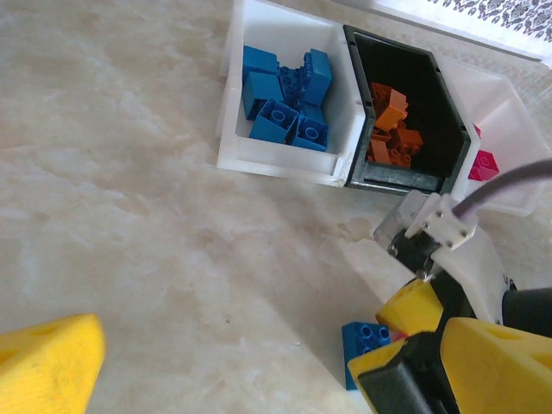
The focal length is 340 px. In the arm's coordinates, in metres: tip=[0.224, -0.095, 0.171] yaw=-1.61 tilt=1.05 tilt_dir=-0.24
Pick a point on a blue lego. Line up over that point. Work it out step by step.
Blue lego: at (363, 338)
Spot straight below the gripper: (190, 384)
Offset right in the image ~ 0.122 m
Offset up in the image ~ 0.034 m
Image right, in the arm's axes = (cos(yaw), sin(yaw)) = (cos(-1.61), sin(-1.61)) = (-0.039, -0.999)
Image up, in the arm's axes = (-sin(yaw), cos(yaw)) = (0.999, -0.039)
Move = offset right * image right + offset up * image up = 0.122 * (-0.039, -0.999) + 0.034 * (0.999, -0.039) = (0.029, -0.123) m
Target = tip + move = (0.224, -0.095) + (0.029, -0.123) = (0.253, -0.218) m
Length of the move = sqrt(0.029**2 + (-0.123)**2) = 0.126 m
Lined up to begin with (within 0.02 m)? 0.126 >= 0.02, so no
